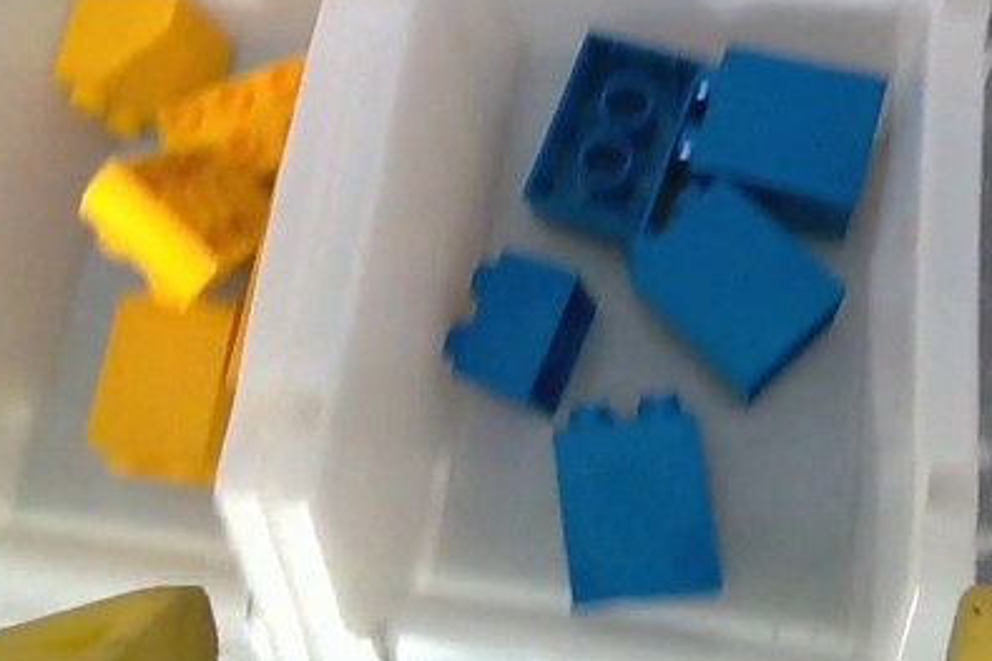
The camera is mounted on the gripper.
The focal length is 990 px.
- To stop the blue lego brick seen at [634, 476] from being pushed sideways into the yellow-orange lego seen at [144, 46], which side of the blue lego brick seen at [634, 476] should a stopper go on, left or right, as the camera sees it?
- left
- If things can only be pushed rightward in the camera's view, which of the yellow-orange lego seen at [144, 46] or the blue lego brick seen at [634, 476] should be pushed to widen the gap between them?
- the blue lego brick
